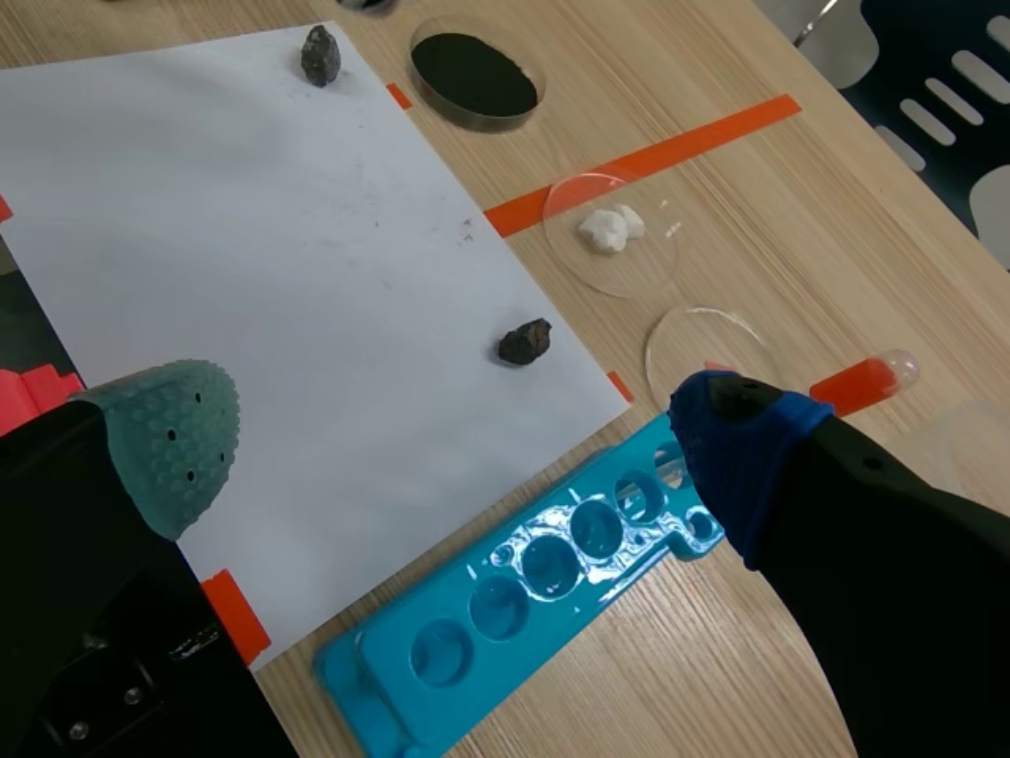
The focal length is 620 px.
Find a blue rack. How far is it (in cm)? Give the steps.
Position in the image: (537, 586)
Edges: (482, 538), (559, 646)
Span in the image = √((559 − 482)² + (646 − 538)²) = 133 px
True span ≈ 5.2 cm
Depth = focal length × true span / span in the image = 620 × 5.2 / 133 = 24.2 cm
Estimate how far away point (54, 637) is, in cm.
7.9
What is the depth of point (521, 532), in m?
0.26
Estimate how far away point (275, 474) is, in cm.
26.1
